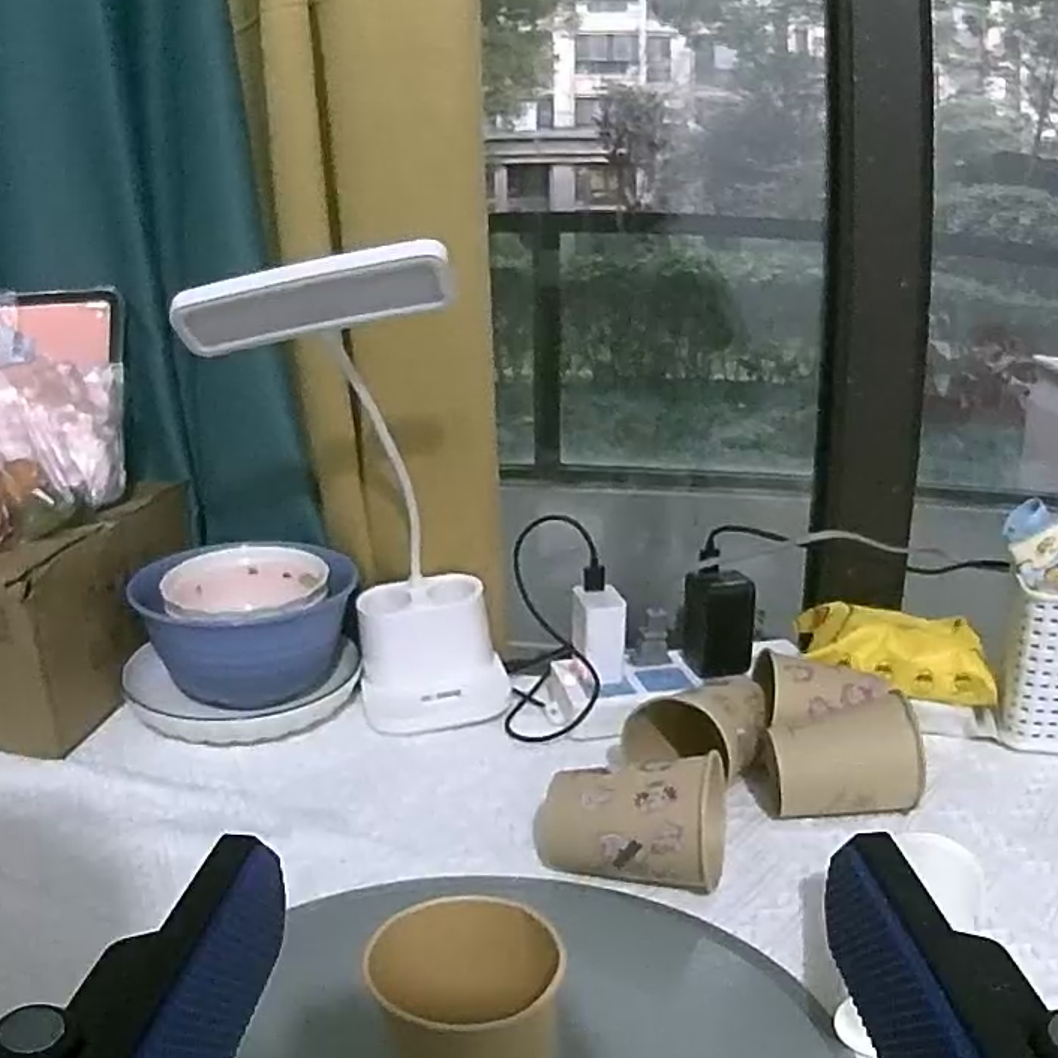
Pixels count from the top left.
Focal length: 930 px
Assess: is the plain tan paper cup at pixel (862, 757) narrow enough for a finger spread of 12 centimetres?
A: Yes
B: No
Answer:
A
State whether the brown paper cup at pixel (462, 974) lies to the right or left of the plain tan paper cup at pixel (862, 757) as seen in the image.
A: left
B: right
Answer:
A
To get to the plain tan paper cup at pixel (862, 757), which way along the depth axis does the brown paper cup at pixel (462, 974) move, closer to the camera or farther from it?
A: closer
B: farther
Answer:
B
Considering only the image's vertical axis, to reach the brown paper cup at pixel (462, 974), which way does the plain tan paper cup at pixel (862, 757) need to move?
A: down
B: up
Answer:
A
